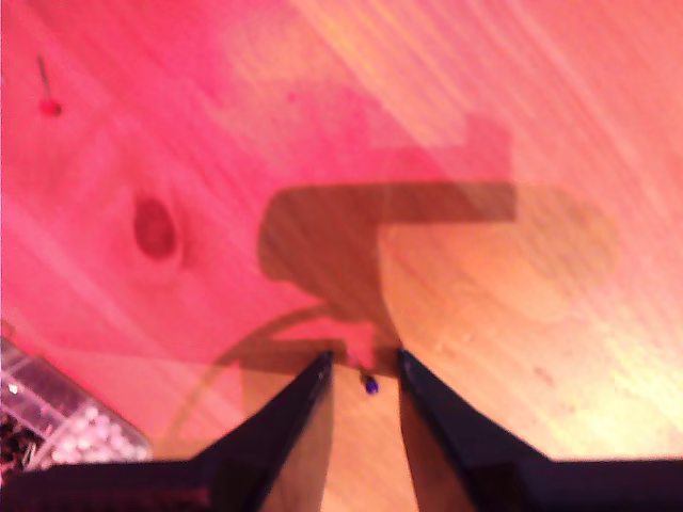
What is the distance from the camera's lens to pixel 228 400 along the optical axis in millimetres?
137

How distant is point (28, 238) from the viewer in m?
0.127

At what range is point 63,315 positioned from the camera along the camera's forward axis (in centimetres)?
13.2

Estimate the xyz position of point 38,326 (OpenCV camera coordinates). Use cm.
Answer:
(-8.5, 1.8, 13.3)

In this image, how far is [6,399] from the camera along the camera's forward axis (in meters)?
0.118

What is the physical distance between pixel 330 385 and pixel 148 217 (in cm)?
6.4

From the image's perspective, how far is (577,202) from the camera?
122 mm

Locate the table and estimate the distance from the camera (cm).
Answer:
(512, 128), 11.8 cm

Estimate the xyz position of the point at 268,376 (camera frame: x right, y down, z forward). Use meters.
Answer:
(-0.023, 0.032, 0.135)

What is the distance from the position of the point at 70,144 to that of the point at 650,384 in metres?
0.165

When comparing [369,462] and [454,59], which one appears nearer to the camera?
[454,59]

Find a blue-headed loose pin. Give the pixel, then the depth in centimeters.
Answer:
(368, 384), 13.4 centimeters

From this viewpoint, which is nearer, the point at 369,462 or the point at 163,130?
the point at 163,130

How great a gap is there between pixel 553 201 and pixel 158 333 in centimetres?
11.0

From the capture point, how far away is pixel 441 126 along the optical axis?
0.389 feet

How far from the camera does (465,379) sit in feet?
0.440

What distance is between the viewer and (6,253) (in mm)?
128

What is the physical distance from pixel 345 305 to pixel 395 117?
0.050m

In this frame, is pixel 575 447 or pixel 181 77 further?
pixel 575 447
